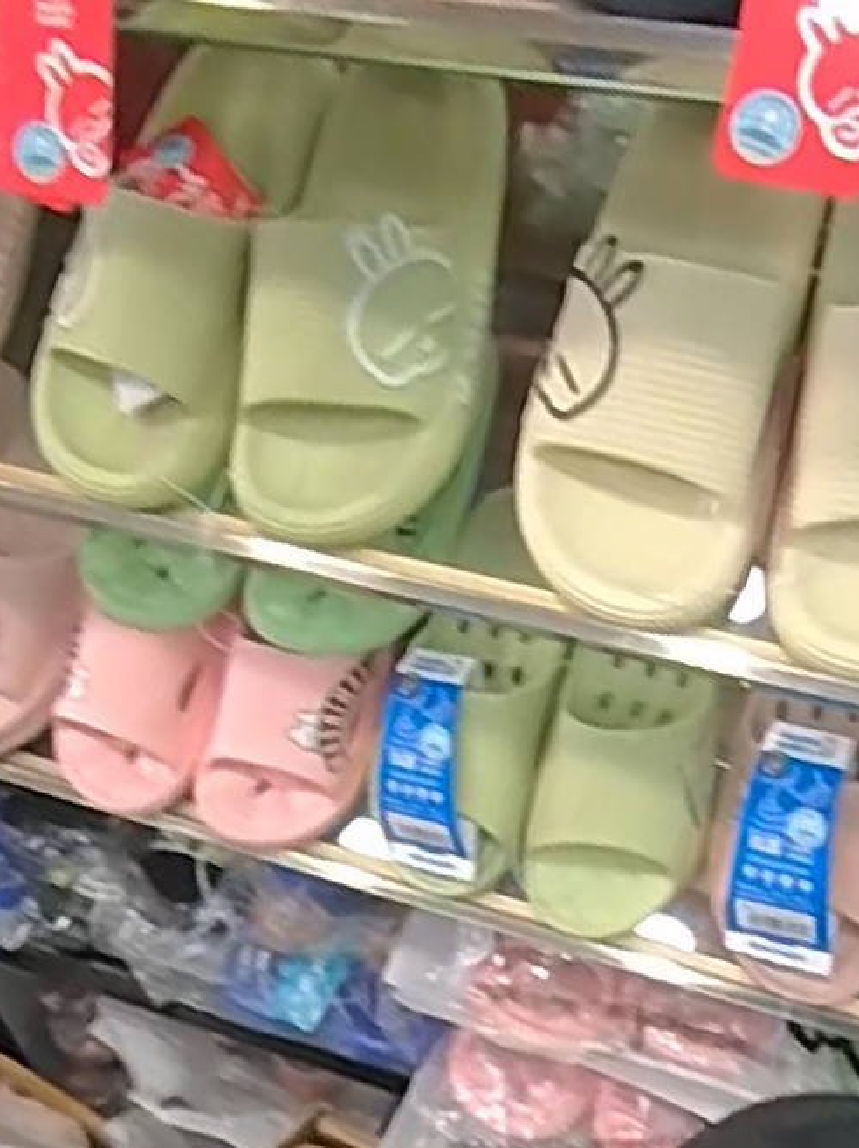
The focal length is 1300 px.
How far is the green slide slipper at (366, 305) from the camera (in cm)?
60.2
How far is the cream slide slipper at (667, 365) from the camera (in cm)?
55.7
